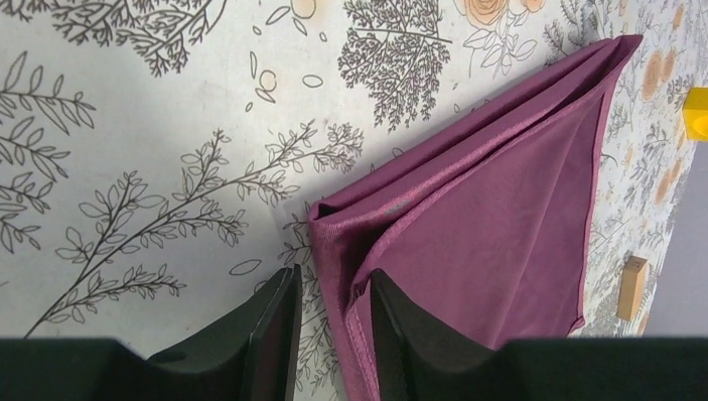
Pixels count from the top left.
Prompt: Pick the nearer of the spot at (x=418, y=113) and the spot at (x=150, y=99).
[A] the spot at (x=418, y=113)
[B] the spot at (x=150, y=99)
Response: [B]

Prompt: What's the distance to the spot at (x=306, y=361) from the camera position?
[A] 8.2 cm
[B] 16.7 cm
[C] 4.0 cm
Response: [B]

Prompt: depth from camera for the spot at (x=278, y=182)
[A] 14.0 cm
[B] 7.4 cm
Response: [A]

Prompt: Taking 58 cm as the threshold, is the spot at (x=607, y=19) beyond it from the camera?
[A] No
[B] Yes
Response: [A]

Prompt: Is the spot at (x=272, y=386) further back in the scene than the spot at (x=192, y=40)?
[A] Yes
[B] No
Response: [B]

